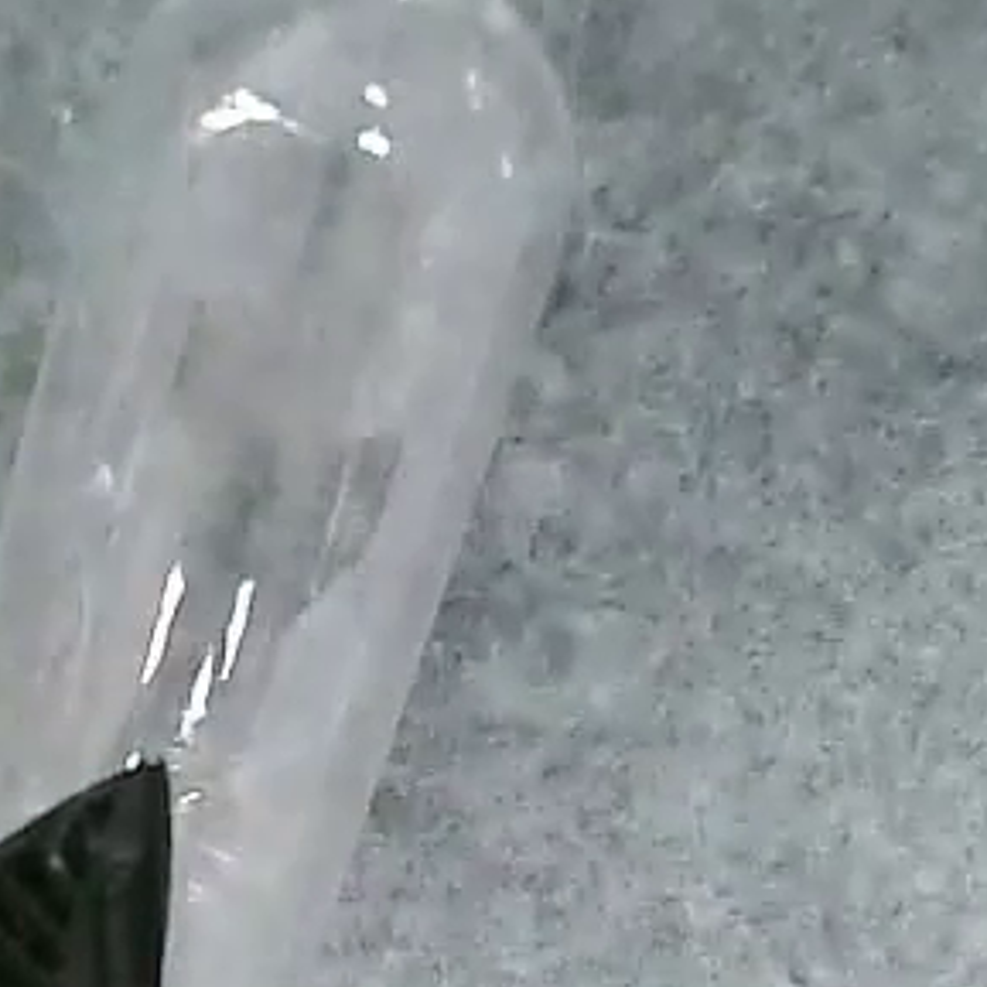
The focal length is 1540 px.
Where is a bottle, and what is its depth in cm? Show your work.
Pixel: (332, 165)
Opposite edges: (59, 309), (485, 456)
Size in the image = √((485 − 59)² + (456 − 309)²) = 451 px
Real size ≈ 4.9 cm
Depth = focal length × real size / size in the image = 1540 × 4.9 / 451 = 16.7 cm
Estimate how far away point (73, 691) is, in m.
0.17
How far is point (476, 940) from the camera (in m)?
0.19
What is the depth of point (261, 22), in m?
0.15
